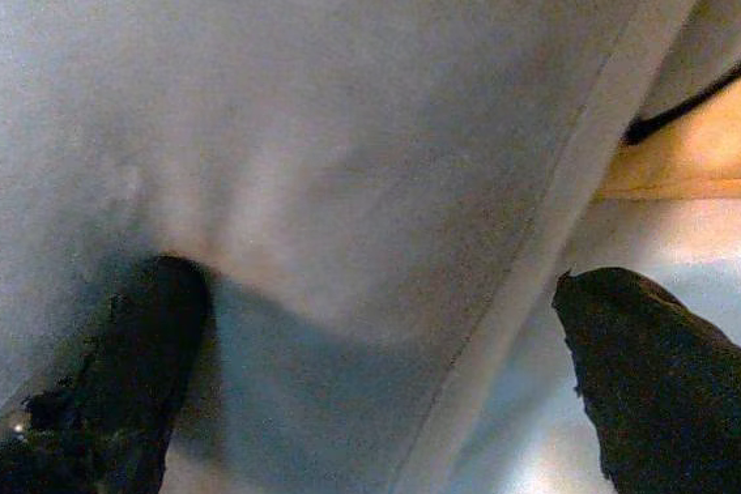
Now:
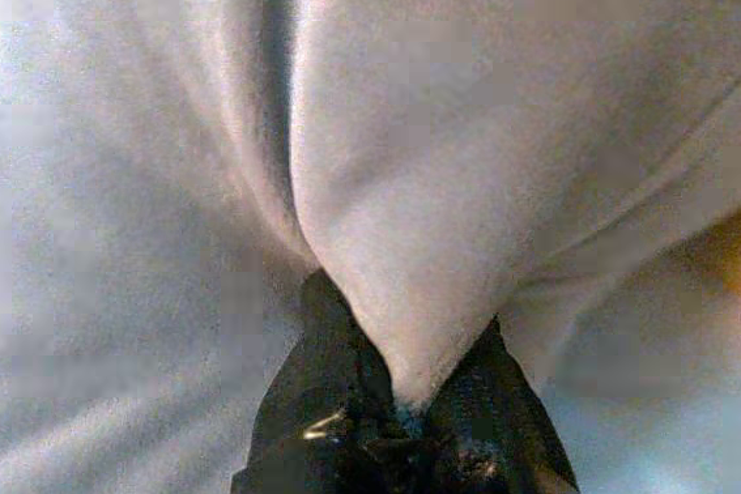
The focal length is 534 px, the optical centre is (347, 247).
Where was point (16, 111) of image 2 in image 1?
out of view
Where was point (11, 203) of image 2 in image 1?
out of view
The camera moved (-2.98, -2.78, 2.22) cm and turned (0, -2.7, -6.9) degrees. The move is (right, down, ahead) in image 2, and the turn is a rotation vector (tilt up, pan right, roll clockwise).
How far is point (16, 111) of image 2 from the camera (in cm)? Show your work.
Same point in image 1: out of view, so can't triangulate
Depth by eye ≈ 9.2 cm
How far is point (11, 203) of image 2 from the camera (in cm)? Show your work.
Same point in image 1: out of view, so can't triangulate
Depth by eye ≈ 9.3 cm
